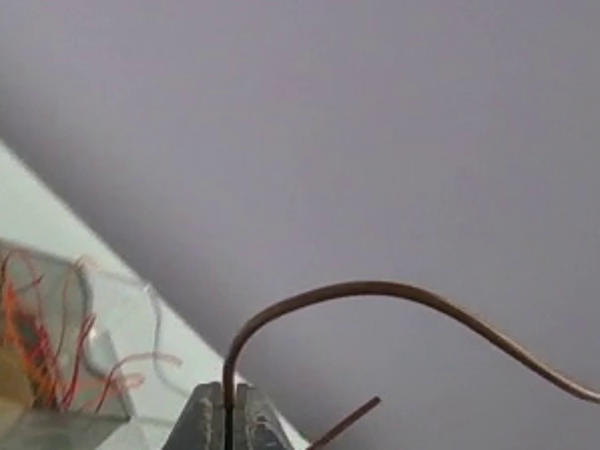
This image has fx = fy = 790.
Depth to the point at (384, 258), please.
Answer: ~0.841 meters
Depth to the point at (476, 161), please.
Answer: ~0.800 meters
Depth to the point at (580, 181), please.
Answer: ~0.786 meters
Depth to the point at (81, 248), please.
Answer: ~0.790 meters
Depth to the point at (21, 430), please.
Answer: ~0.500 meters
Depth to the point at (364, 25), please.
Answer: ~0.794 meters
